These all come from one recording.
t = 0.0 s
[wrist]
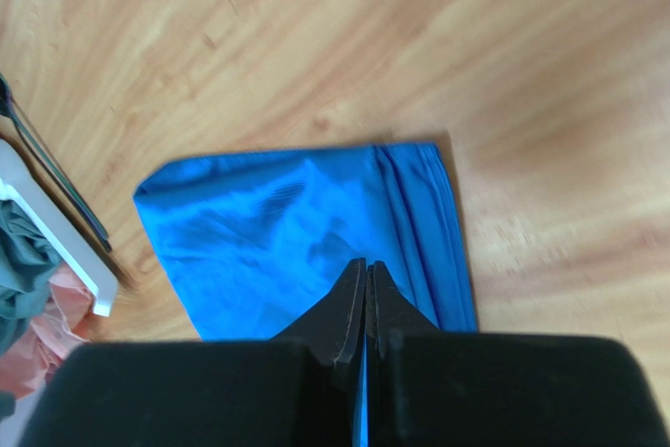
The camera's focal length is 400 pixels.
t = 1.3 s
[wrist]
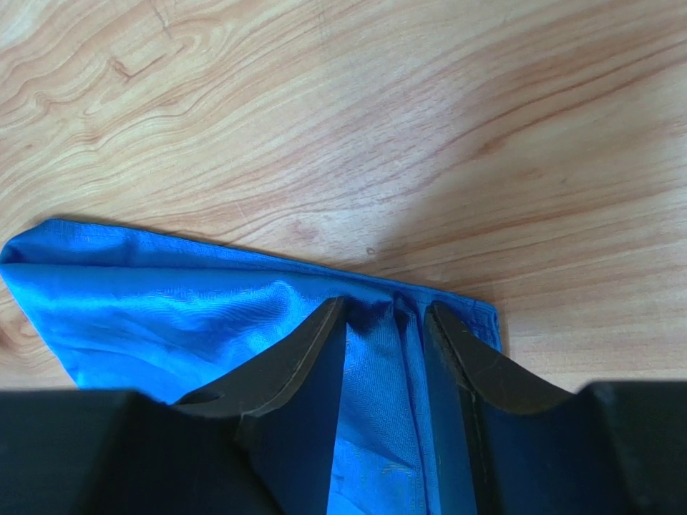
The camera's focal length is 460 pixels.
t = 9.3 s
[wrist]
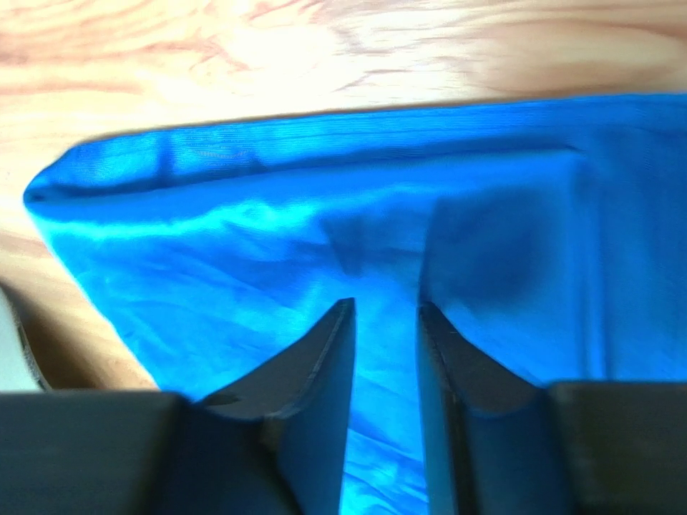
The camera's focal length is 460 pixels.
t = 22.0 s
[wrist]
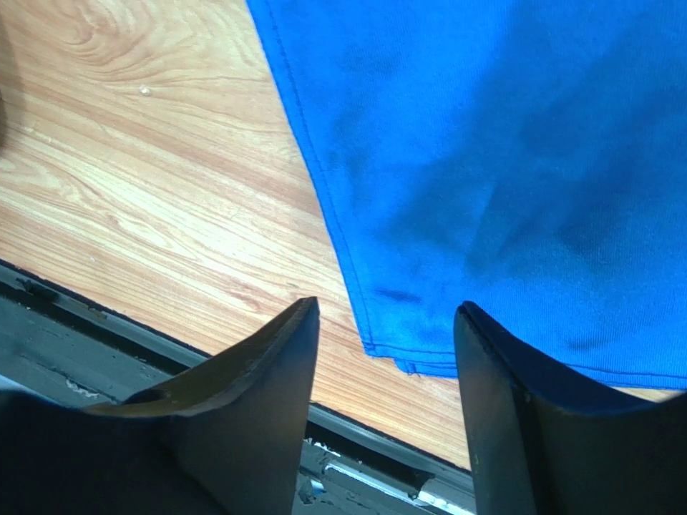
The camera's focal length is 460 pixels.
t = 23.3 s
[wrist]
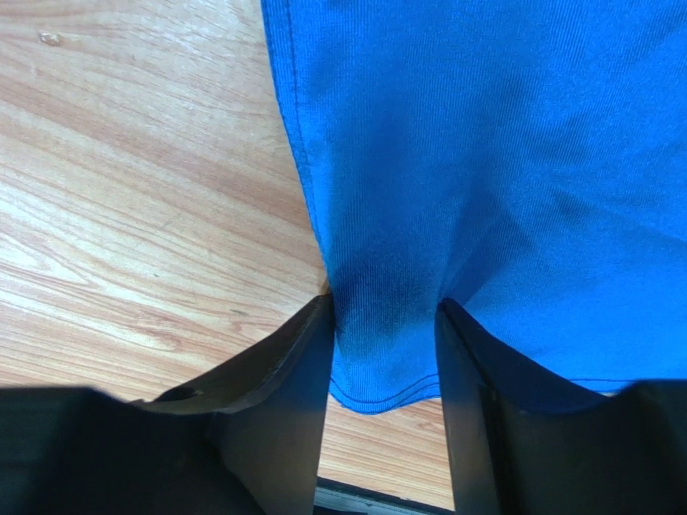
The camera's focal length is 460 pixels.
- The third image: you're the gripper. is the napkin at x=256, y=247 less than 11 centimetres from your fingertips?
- Yes.
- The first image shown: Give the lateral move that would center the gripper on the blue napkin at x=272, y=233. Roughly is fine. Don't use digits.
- Left by six centimetres.
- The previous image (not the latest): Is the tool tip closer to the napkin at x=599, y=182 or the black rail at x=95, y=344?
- The napkin.
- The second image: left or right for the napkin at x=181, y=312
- Left.
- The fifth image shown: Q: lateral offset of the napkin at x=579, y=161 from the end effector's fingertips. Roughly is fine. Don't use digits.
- Right by five centimetres.
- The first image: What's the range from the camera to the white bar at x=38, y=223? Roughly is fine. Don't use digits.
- Forty-one centimetres.
